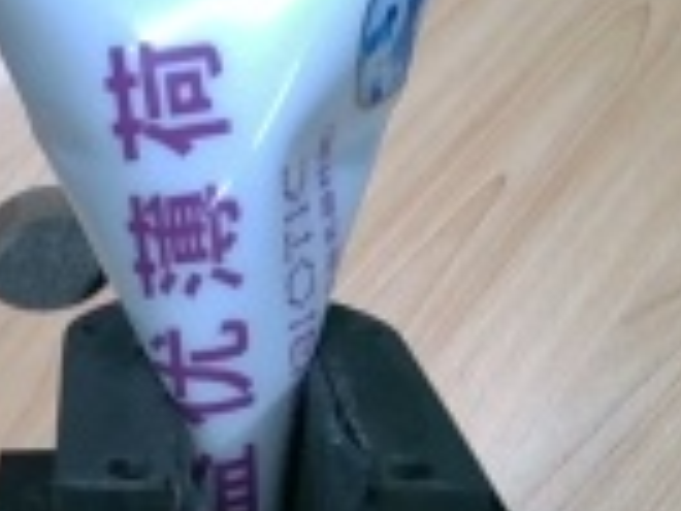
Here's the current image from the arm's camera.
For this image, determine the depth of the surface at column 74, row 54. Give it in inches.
3.0 inches
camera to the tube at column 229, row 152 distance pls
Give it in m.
0.080 meters
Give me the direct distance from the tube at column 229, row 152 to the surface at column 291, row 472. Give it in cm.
3.1 centimeters
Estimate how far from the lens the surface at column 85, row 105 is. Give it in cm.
7.8 centimeters
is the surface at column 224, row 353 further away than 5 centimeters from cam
yes
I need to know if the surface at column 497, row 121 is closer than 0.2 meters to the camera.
no
